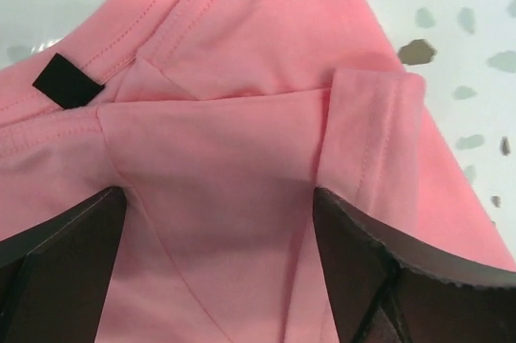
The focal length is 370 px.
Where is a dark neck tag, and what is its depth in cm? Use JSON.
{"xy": [68, 79], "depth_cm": 14.2}
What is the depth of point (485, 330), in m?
0.052
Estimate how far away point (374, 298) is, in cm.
8.5
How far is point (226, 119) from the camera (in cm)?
14.9
